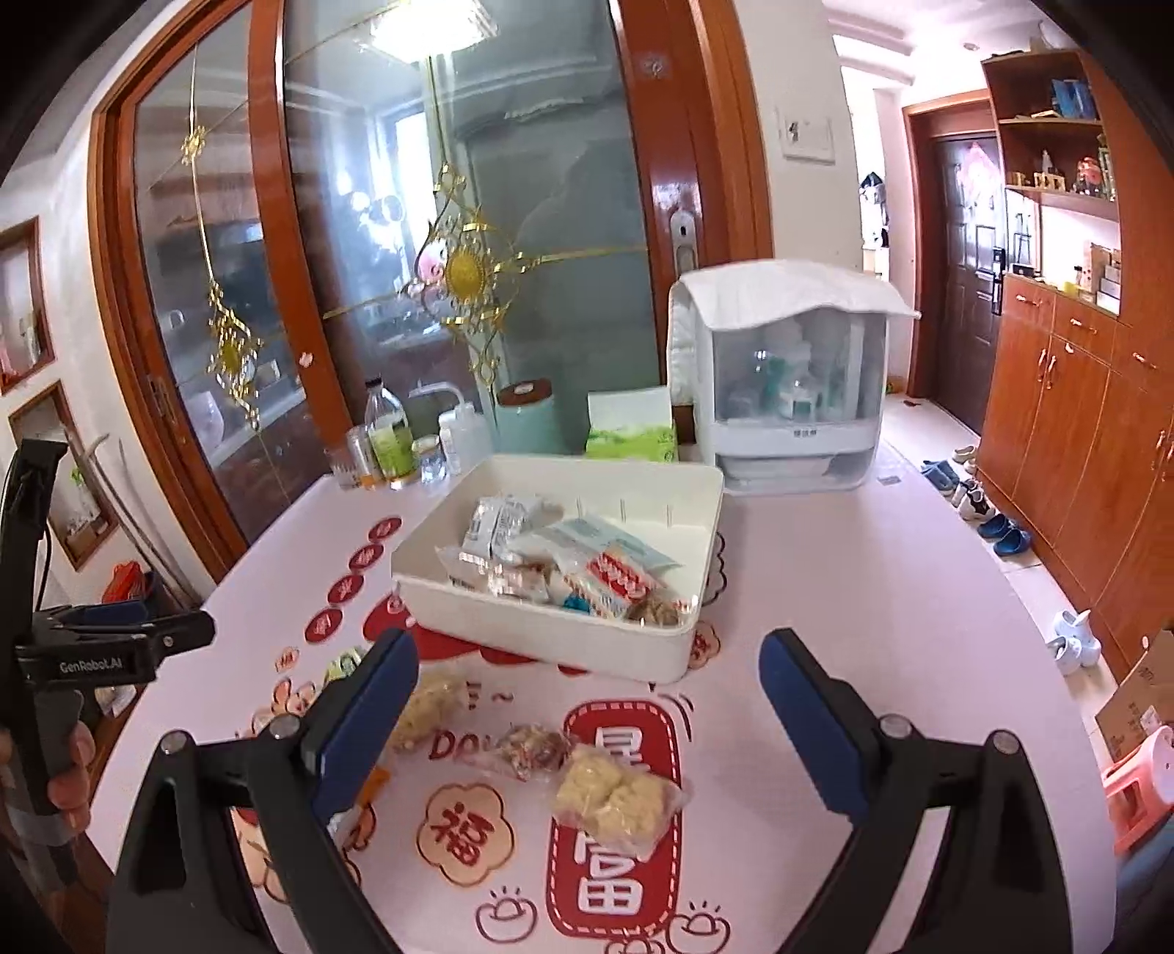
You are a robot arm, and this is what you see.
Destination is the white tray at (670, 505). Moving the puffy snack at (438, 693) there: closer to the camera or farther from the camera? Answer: Farther
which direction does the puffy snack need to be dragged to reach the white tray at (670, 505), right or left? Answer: Right
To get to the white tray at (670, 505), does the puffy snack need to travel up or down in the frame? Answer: Up
